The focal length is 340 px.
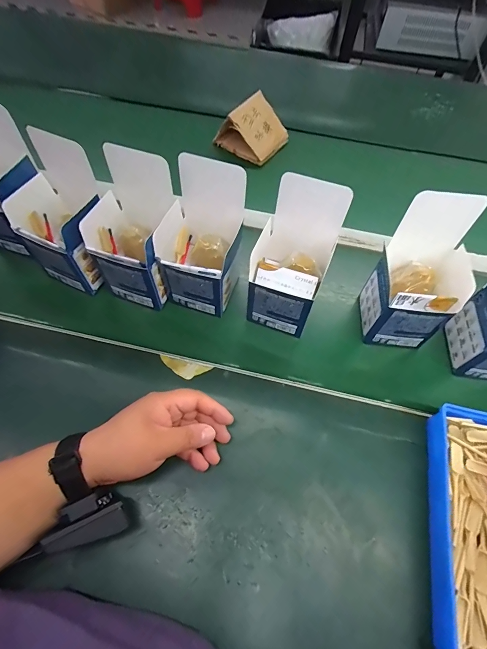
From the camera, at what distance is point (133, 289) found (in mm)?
456

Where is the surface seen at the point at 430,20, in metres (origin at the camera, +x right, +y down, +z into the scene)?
(0.897, -1.457, 1.594)

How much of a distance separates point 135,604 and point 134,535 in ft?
0.178

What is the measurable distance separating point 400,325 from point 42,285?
54.5 centimetres

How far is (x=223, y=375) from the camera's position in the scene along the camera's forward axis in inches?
17.06

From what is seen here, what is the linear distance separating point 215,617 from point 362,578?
5.77 inches

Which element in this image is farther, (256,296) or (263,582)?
(256,296)

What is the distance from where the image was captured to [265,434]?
0.400 m

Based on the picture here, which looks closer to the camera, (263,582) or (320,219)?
(263,582)

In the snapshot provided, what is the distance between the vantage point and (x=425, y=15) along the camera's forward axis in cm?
158.7

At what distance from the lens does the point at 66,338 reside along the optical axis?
0.437 metres

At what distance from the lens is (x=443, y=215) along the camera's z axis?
1.224 feet

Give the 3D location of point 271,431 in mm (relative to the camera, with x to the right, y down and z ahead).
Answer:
(33, 128, 401)

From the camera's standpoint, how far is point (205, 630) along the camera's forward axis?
0.310 metres

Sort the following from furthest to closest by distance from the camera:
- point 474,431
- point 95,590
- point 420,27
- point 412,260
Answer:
point 420,27, point 412,260, point 474,431, point 95,590

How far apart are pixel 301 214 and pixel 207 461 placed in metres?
0.300

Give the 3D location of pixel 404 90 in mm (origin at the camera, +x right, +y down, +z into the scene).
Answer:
(371, -537, 765)

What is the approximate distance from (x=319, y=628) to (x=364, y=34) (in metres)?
2.555

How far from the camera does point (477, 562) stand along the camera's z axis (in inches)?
12.60

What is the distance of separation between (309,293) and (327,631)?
0.337 metres

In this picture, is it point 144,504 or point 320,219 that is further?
point 320,219

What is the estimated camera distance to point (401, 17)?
1.626 m

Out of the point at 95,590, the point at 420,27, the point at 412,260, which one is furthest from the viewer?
the point at 420,27
